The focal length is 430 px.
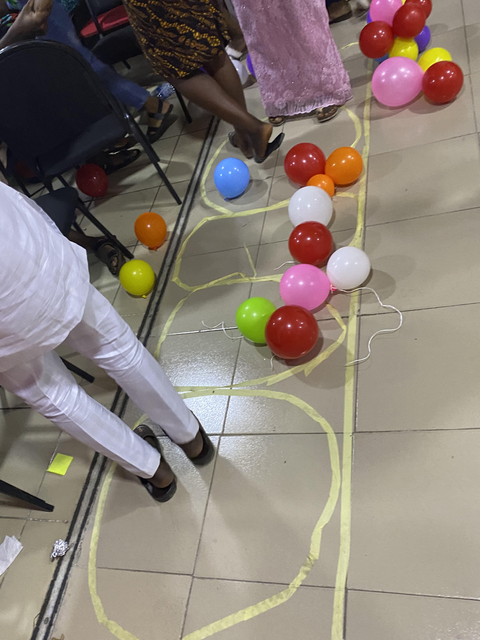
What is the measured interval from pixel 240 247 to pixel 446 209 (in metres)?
1.00

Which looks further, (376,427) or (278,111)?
(278,111)

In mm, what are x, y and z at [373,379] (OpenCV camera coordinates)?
(499, 223, 1620)

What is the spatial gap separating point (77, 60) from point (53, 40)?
5.6 inches

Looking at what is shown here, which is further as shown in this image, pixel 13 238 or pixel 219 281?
pixel 219 281

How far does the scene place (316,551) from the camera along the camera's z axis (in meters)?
1.36

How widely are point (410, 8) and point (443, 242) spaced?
5.39ft

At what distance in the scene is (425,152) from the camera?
224cm

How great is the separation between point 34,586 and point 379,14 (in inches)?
142

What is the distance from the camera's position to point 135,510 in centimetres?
164

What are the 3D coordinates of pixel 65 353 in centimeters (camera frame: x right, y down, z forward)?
(-92, 18, 229)

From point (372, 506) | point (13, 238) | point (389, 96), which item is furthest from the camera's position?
point (389, 96)

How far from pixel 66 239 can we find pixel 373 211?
1.53m

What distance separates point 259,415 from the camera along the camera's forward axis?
5.60ft

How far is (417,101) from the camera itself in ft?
8.28

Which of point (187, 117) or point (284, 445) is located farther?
point (187, 117)

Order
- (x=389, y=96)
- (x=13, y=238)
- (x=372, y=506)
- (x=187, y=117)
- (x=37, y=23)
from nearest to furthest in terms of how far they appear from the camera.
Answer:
(x=13, y=238) → (x=372, y=506) → (x=37, y=23) → (x=389, y=96) → (x=187, y=117)

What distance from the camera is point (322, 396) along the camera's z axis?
1.66 meters

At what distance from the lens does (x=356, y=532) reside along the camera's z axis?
4.42ft

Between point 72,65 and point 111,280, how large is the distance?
3.58 ft

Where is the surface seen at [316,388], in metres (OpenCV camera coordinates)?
(0.30, 0.26, 1.69)

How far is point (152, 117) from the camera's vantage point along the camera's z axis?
3.36 metres

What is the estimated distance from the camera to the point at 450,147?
219cm
